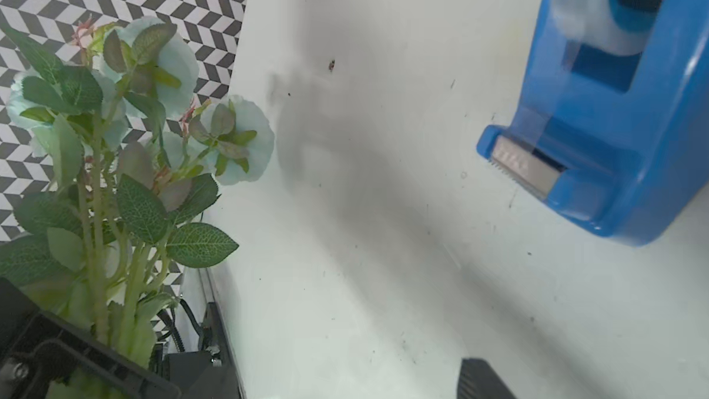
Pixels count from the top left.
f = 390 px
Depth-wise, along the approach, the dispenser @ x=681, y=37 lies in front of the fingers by 3.5 cm.
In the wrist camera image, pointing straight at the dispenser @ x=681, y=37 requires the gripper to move up.
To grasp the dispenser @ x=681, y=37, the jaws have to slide right.
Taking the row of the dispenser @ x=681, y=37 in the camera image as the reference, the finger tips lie below it.
